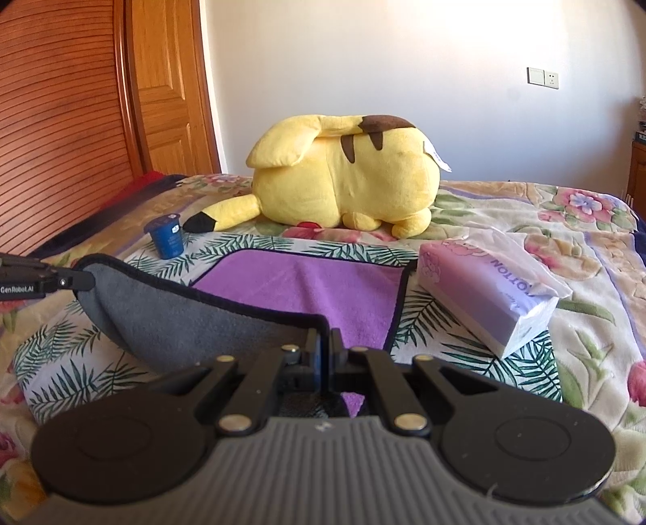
ok so point x=410, y=243 and point x=563, y=338, which one is further away from the camera in this shot
(A) point x=410, y=243
(B) point x=563, y=338
(A)
In the actual world, point x=258, y=518 is how far from point x=563, y=338?
(A) 36.5 centimeters
(B) 17.5 centimeters
(C) 8.4 centimeters
(D) 76.1 centimeters
(A)
how far between point x=246, y=349 and point x=190, y=86
(A) 56.7 centimeters
(B) 190.7 centimeters
(C) 30.9 centimeters
(D) 104.0 centimeters
(B)
Who's closer to the camera, point x=246, y=349 or point x=382, y=117?
(A) point x=382, y=117
(B) point x=246, y=349
(B)
Point x=410, y=243 and point x=346, y=30: distance?
(A) 132.9 centimeters
(B) 72.1 centimeters
(A)
